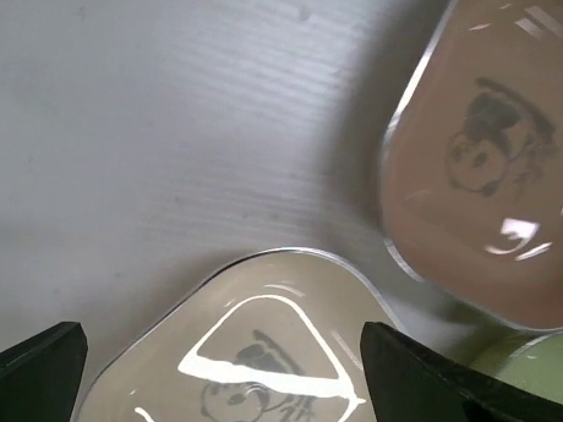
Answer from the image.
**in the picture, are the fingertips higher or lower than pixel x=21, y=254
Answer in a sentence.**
In the picture, the fingertips appear lower than pixel x=21, y=254.

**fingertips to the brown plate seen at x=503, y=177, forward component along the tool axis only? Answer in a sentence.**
In the pointing direction, the distance still to close between the jaws and the brown plate seen at x=503, y=177 is 100mm.

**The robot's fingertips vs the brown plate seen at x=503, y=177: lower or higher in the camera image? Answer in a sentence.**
The robot's fingertips are lower in the camera image.

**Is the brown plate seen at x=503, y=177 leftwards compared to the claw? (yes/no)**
No

